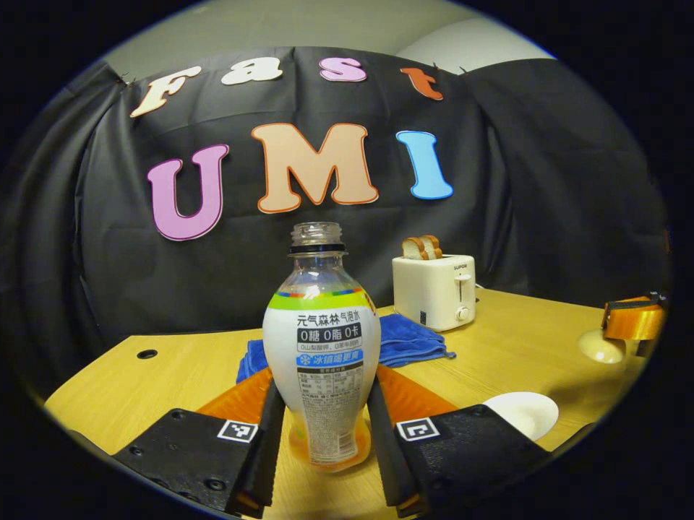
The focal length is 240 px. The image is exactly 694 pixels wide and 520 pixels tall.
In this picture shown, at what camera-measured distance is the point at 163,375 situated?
0.27 metres

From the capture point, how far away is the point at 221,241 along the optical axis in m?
0.57

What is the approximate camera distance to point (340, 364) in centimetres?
9.0

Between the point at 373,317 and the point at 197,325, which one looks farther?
the point at 197,325

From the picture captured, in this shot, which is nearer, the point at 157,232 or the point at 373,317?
the point at 373,317

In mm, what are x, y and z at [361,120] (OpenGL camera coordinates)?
(65, 562, -686)

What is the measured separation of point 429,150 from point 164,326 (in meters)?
1.10

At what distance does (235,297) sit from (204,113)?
717 mm

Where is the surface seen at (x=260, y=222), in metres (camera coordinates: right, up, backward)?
(-0.236, 0.120, -0.596)

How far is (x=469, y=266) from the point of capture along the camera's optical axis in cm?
42.1

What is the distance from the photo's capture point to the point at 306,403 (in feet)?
0.30

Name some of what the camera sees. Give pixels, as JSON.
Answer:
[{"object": "water bottle", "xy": [322, 347]}]

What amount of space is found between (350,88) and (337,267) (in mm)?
966

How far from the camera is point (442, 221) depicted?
71.4 cm

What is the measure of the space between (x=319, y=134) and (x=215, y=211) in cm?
42.3

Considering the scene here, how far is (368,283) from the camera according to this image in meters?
0.70

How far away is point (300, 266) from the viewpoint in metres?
0.11

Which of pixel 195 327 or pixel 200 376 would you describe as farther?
pixel 195 327
